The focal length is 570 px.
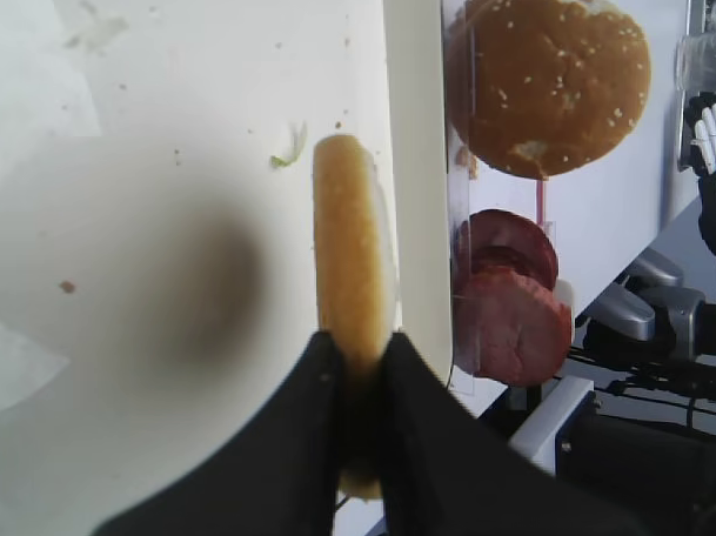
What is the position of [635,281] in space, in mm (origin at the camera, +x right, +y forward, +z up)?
(534, 1120, -25)

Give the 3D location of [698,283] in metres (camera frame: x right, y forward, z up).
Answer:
(0.652, 1.115, -0.030)

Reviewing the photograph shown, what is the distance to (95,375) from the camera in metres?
0.166

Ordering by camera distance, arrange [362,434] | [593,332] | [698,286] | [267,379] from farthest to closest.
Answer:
[698,286] → [593,332] → [267,379] → [362,434]

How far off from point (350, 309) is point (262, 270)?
10.8cm

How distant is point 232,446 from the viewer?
7.6 centimetres

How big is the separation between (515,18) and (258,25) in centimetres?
11.4

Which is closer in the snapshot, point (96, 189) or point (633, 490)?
point (96, 189)

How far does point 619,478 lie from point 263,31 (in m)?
0.393

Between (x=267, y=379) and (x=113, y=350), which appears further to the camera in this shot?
(x=267, y=379)

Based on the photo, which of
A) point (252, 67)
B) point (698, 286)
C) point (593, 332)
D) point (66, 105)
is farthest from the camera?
point (698, 286)

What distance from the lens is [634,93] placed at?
0.242m

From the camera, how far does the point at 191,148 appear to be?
180 mm

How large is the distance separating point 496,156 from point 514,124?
0.019m

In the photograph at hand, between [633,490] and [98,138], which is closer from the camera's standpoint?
[98,138]

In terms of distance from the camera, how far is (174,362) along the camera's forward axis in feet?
0.612

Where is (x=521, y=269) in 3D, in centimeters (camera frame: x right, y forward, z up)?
(8.2, 29.1, -0.1)

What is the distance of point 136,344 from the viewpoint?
0.573ft

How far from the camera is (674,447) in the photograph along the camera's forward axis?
0.418 meters

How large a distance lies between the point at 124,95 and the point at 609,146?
20.0cm

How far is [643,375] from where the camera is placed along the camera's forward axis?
101.4 centimetres

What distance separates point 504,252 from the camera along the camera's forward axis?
0.305m

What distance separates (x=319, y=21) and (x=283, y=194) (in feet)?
0.225
